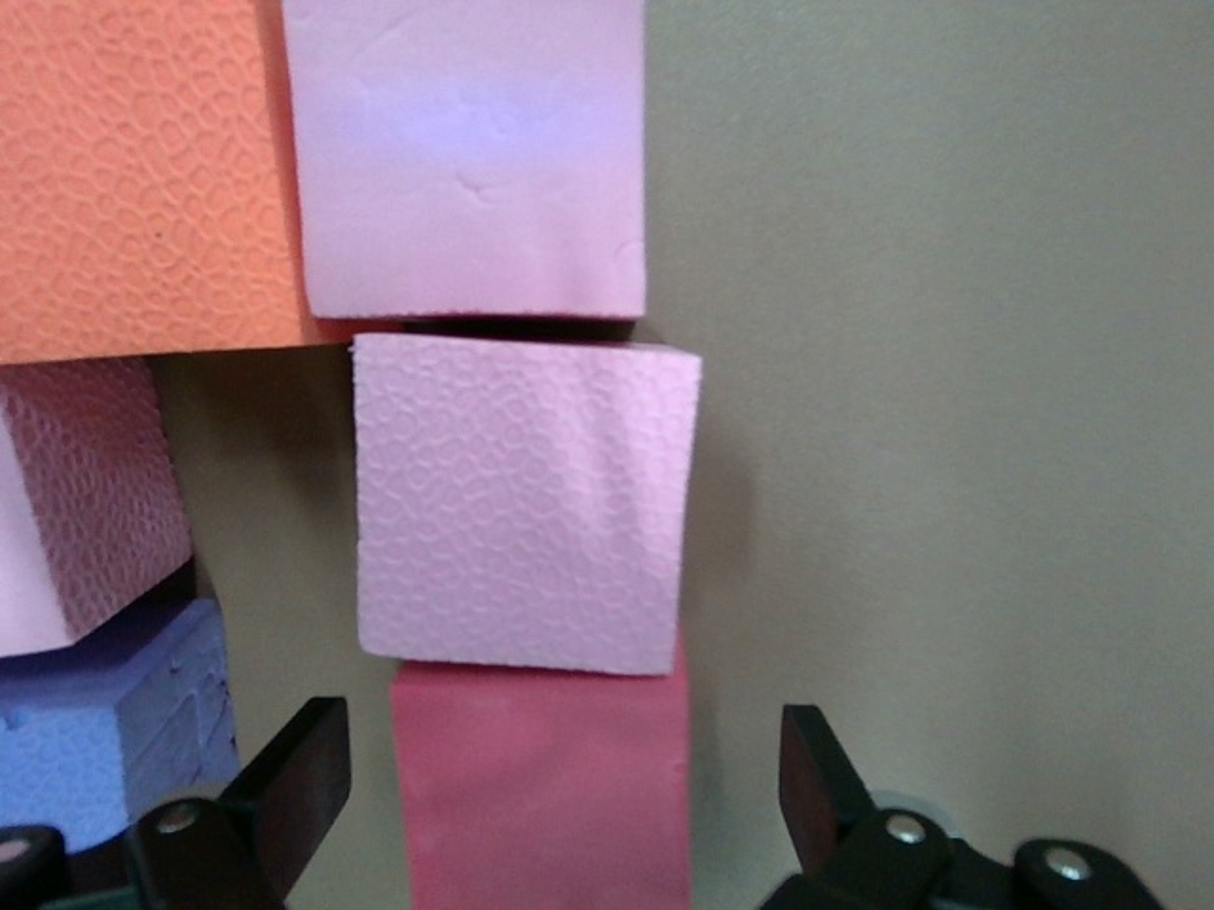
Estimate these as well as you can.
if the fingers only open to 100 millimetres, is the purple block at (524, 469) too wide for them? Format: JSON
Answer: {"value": false}
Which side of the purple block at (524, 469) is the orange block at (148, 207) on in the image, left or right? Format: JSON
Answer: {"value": "left"}
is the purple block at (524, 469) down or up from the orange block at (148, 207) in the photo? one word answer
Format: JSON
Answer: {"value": "down"}
